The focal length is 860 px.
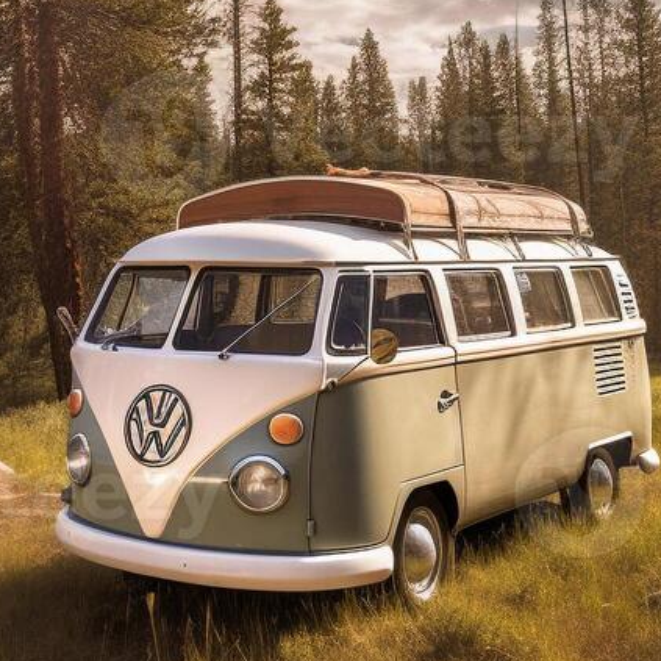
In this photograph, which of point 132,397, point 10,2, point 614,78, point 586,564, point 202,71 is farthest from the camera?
point 614,78

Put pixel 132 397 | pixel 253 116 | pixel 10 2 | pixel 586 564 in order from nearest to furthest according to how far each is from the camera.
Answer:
pixel 132 397, pixel 586 564, pixel 10 2, pixel 253 116

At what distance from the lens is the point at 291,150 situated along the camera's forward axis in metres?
27.4

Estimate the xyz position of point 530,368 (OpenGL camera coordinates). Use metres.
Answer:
(1.66, -0.27, -7.36)

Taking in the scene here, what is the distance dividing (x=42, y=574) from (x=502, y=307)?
441 cm

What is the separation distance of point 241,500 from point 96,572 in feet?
8.94

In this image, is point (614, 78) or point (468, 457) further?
point (614, 78)

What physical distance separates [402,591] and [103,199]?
43.1ft

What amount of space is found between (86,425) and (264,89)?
23651 mm

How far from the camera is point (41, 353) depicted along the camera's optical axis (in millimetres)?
21398

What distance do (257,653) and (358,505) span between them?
1144 mm

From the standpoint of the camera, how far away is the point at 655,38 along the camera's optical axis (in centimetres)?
3802

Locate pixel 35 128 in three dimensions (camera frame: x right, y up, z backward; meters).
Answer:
(-6.07, 4.14, -17.00)

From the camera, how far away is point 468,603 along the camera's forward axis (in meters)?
6.18

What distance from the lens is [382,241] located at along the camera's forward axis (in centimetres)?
621

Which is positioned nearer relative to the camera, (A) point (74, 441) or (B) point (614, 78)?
(A) point (74, 441)

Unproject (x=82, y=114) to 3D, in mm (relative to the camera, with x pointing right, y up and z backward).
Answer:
(-4916, 4260, -16337)

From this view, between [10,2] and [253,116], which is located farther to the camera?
[253,116]

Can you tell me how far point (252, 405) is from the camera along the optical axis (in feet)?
17.5

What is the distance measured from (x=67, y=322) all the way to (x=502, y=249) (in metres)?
3.74

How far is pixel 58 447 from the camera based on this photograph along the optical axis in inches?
570

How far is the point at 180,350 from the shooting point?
5.70m

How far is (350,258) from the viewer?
572 cm
